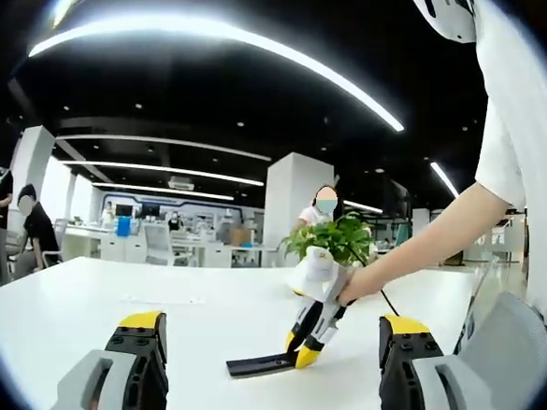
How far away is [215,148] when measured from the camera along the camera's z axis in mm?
3385

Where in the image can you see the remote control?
(258, 364)

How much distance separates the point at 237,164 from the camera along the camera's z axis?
4258mm

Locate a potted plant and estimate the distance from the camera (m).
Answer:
(333, 240), 0.676 m

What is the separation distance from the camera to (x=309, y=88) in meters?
1.902

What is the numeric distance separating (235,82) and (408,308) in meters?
2.366

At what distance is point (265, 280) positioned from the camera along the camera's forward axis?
2.982 feet

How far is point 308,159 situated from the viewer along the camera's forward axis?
3.487 metres

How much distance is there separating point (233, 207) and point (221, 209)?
0.997 feet

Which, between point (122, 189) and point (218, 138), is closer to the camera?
point (218, 138)

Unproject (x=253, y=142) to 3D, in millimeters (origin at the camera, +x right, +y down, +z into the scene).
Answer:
(-329, -1054, 3207)

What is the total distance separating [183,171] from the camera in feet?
14.458

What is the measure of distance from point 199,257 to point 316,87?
2.644m

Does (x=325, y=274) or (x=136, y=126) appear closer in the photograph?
(x=325, y=274)

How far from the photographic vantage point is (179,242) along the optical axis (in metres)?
2.665

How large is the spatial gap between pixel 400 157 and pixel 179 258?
3862mm

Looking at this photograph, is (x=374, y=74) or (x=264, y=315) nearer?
(x=264, y=315)

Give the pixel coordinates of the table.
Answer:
[79,295]

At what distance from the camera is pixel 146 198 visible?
437.5 cm

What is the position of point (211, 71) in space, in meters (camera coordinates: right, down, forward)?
(-0.647, -1.418, 1.665)
